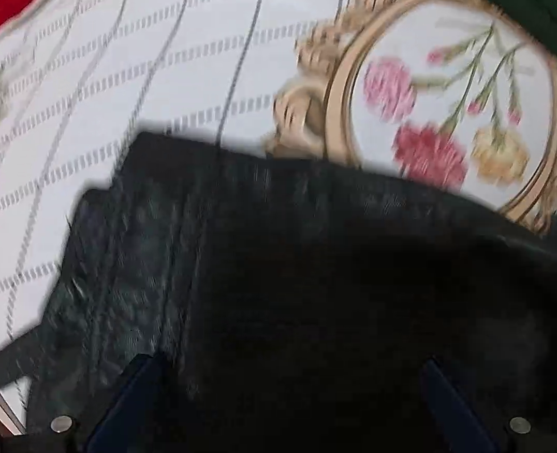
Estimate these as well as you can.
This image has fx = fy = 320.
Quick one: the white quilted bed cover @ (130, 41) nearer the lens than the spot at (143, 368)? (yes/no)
no

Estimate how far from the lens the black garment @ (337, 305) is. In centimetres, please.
about 10.9 cm

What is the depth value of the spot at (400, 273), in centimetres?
about 11.3 cm

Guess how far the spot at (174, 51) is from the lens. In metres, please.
about 0.162 m

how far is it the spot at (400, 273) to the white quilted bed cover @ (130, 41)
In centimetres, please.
about 20.5 cm

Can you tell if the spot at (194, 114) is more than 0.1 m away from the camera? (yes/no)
yes

